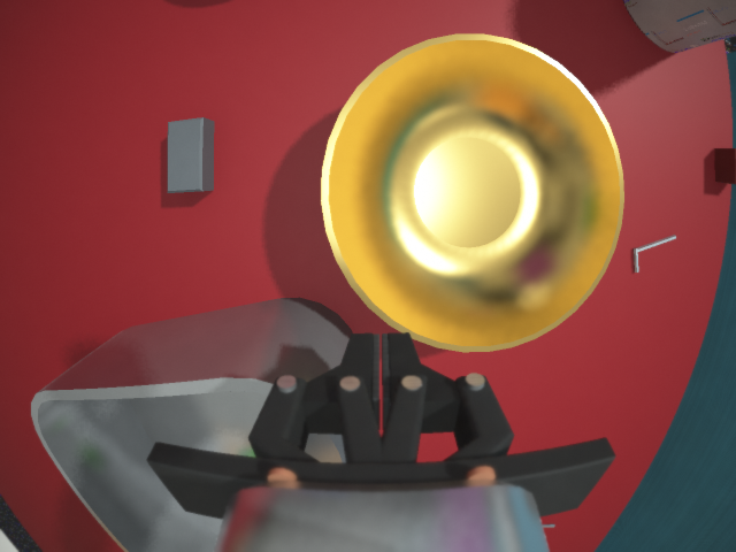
The block at (190, 155) and the hex key at (649, 246): distance (cm)? Just the number.
Answer: 28.0
Which object, the block at (190, 155) or the bin at (215, 421), has more distance to the camera?
Answer: bin
Nearer to camera: the spot at pixel (524, 143), or the spot at pixel (653, 330)?
Answer: spot at pixel (524, 143)
